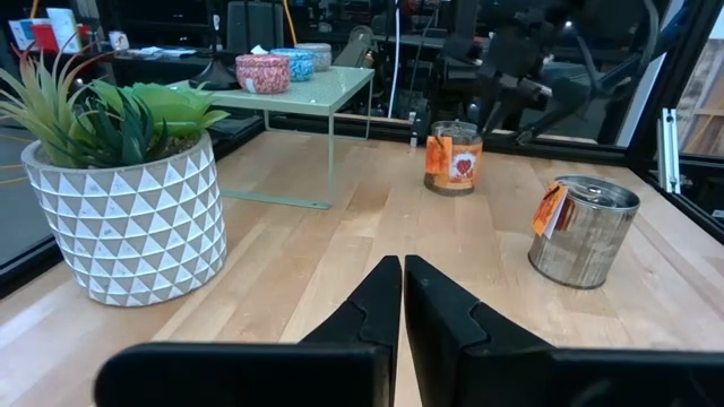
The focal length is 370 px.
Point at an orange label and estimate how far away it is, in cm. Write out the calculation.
Pixel: (549, 208)
Edges: (537, 234), (560, 185)
Size in pixels = sqrt((560 - 537)^2 + (234 - 185)^2) = 54 px
Physical size: about 5.3 cm
Distance = focal length * physical size / size in pixels = 370 * 5.3 / 54 = 36.3 cm
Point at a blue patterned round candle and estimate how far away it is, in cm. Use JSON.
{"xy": [300, 55], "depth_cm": 51.2}
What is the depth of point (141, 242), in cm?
27.5
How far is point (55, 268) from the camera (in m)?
0.34
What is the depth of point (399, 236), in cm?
41.7
